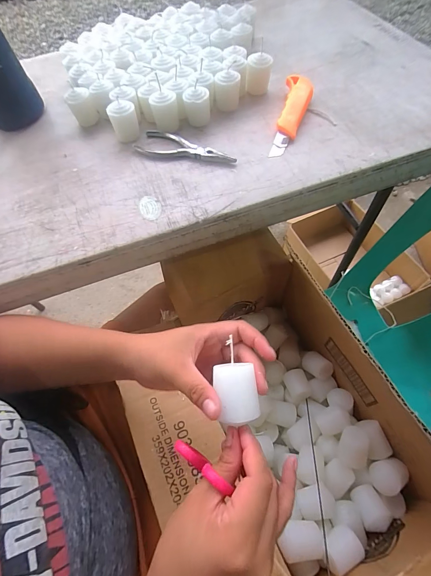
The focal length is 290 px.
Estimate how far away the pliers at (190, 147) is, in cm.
40.3
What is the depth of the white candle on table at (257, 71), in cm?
45.7
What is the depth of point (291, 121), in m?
0.409
